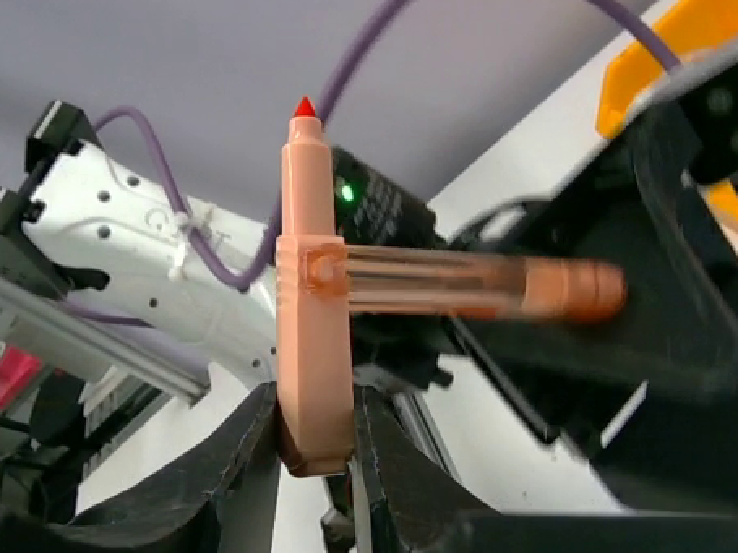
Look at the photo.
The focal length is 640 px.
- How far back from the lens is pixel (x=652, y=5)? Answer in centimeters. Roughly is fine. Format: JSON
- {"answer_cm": 78}
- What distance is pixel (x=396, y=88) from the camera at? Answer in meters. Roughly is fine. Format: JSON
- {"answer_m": 0.77}
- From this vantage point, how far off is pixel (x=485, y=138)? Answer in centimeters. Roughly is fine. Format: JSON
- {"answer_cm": 84}
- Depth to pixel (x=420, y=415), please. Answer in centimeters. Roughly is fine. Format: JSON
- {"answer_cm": 63}
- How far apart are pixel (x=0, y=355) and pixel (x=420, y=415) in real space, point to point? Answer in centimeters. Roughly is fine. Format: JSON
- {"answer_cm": 109}
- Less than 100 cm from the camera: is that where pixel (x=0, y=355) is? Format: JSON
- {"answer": false}
